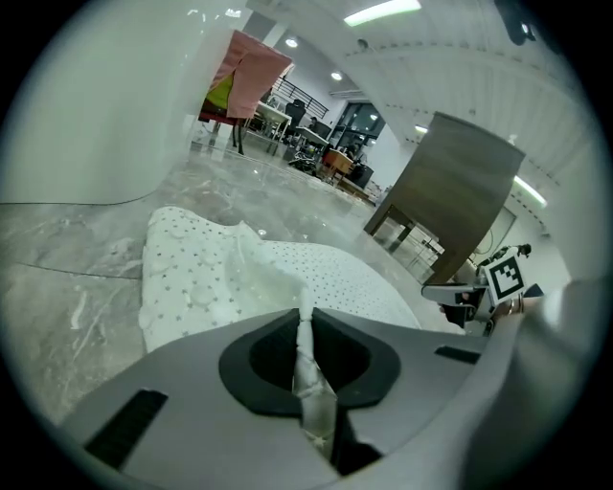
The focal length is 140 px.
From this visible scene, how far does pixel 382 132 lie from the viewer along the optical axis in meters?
4.737

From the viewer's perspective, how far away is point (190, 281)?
124mm

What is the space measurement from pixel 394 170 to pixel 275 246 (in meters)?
6.148

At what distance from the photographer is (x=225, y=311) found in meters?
0.124

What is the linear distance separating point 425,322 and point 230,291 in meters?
0.464

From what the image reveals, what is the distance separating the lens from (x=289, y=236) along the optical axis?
32.6 cm

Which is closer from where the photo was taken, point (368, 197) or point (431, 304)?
point (431, 304)

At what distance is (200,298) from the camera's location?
12.1 cm

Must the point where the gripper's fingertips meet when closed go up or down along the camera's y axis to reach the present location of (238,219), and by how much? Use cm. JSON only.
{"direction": "up", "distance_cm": 9.9}

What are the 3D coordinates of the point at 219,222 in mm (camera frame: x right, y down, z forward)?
(-158, -35, 248)

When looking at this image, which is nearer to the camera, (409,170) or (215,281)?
(215,281)

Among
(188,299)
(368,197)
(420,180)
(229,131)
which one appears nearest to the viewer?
(188,299)

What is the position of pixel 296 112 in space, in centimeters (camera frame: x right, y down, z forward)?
(-17.4, -295.2, 265.0)

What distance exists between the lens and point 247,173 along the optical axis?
2.003 ft

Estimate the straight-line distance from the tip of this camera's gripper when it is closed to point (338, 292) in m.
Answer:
0.111

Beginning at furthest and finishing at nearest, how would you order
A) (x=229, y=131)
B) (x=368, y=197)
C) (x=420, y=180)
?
(x=368, y=197) > (x=229, y=131) > (x=420, y=180)

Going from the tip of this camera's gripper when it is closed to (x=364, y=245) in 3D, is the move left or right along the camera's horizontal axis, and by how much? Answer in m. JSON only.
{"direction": "right", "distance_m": 0.223}

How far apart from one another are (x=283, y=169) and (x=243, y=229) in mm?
1251

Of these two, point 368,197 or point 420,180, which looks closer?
point 420,180

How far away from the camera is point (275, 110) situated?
1959 mm

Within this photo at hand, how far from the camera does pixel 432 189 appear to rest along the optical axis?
1.572 ft

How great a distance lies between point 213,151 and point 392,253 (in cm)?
117.1

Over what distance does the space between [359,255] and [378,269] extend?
76 mm

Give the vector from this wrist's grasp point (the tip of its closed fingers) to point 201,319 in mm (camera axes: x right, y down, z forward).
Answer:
(-106, 21, 1)

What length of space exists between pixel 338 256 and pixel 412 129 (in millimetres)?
5666

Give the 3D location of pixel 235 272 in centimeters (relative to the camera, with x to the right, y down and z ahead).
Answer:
(-7.7, 3.5, 15.1)

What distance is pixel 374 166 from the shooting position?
5.148m
